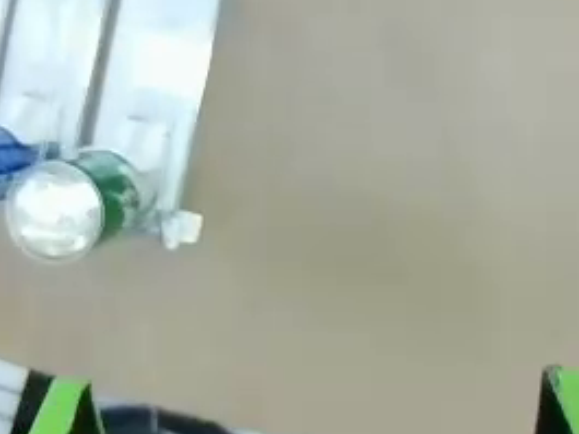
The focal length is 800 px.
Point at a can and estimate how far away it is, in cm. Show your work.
Location: (66, 208)
Endpoints: (57, 160), (97, 242)
Apparent span = √((97 - 57)² + (242 - 160)²) = 91 px
Real span ≈ 4.5 cm
Distance = focal length · real span / apparent span = 800 · 4.5 / 91 = 39.6 cm
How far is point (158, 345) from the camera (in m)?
0.525
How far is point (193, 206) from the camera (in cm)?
51.8
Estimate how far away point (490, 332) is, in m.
0.513
